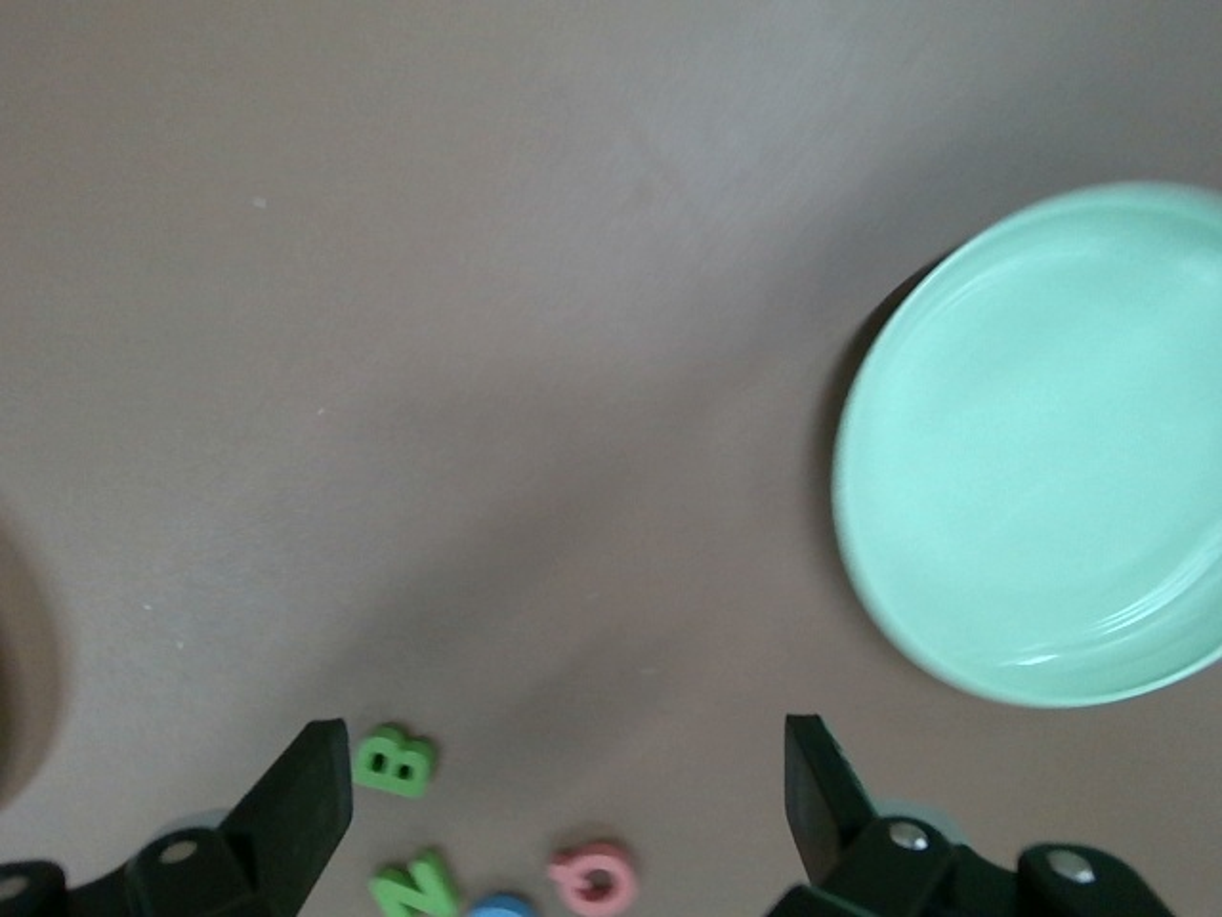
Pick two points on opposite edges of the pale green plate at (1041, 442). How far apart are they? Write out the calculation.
Actual span ≈ 19.3 cm
Edge pixels: (1026, 209), (1026, 705)
Span in the image = 705 - 209 = 496 px
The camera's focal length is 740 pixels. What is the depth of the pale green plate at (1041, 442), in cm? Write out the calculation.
Distance from the camera = focal length * actual span / span in the image = 740 * 19.3 / 496 = 28.8 cm
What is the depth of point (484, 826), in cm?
33.0
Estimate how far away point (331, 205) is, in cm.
27.8
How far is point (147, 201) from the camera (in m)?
0.276
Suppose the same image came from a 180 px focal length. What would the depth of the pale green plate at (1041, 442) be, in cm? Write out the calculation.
Distance from the camera = focal length * actual span / span in the image = 180 * 19.3 / 496 = 7.0 cm
